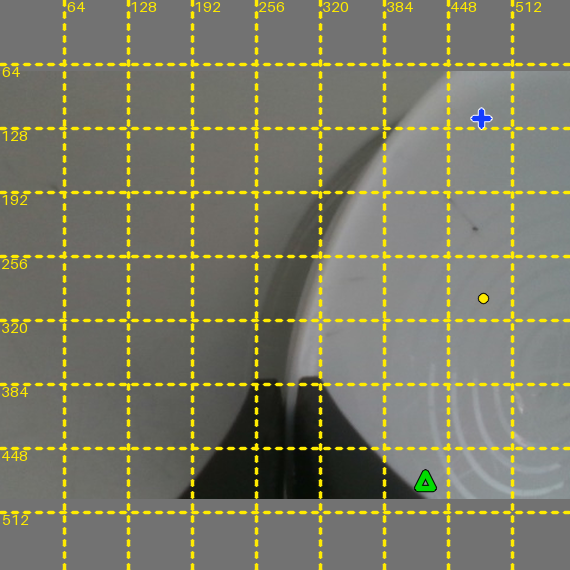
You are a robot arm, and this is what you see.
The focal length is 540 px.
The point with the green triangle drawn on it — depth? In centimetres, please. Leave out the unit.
13.7
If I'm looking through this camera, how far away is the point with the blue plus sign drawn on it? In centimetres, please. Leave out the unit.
13.1
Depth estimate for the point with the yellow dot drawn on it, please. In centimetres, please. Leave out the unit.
13.6
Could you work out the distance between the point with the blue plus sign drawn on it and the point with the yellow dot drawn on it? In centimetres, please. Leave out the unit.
4.4
